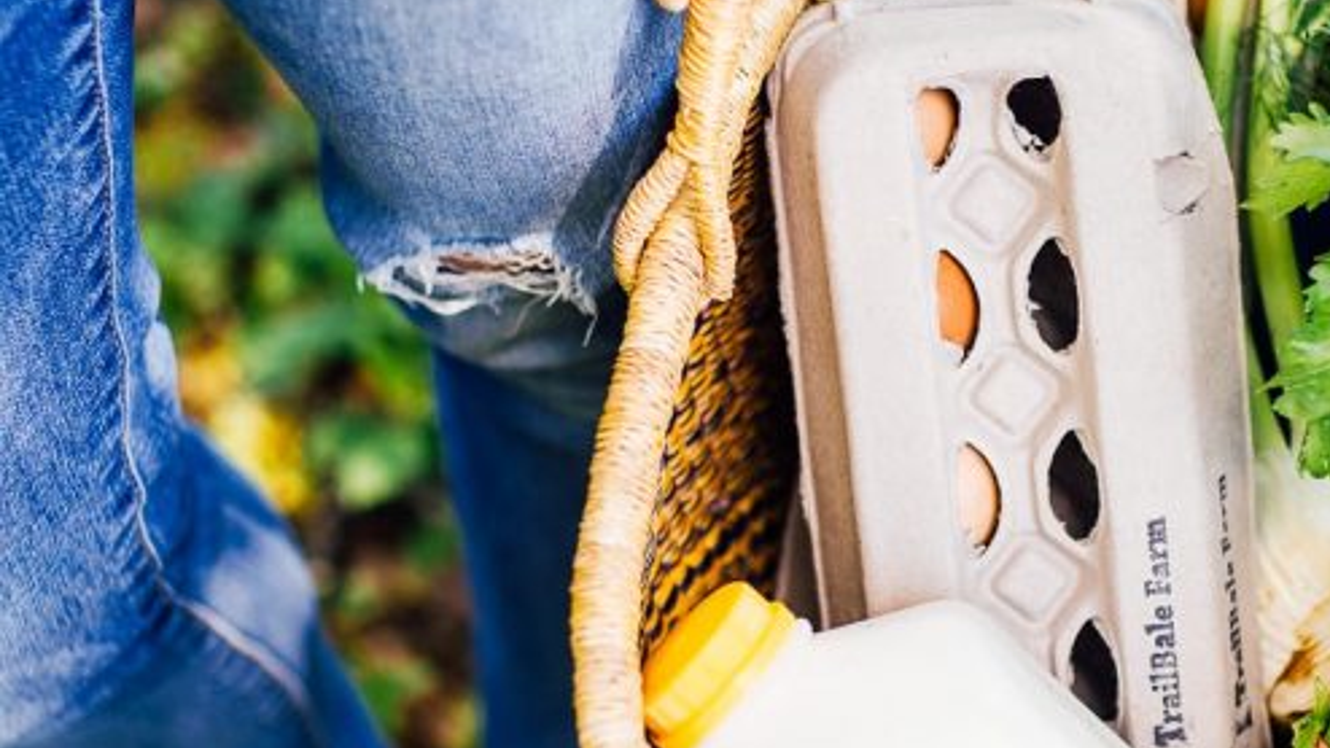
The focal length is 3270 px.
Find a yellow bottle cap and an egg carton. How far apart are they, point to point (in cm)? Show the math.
Yellow bottle cap: at (709, 663), depth ≈ 85.7 cm
Egg carton: at (1027, 345), depth ≈ 93.6 cm
Offset across the image ≈ 12.2 cm
Depth offset = 93.6 - 85.7 = 7.9 cm
Total distance = sqrt(offset across the image^2 + depth offset^2) = sqrt(12.2^2 + 7.9^2) = 14.5 cm
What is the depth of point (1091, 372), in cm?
92.4
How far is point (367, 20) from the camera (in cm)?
80.7
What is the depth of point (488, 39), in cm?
81.3
